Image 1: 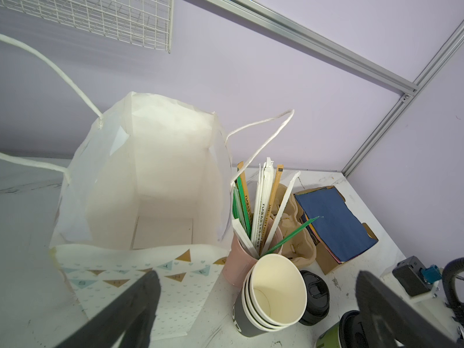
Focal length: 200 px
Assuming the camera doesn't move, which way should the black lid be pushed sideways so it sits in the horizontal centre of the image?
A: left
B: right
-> A
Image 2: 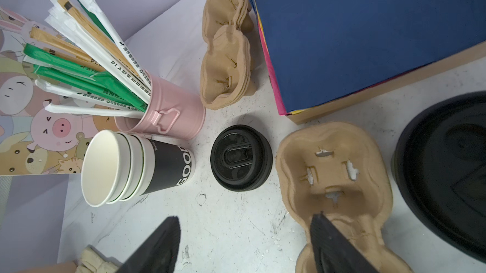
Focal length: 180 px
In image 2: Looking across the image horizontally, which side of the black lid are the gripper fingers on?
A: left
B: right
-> A
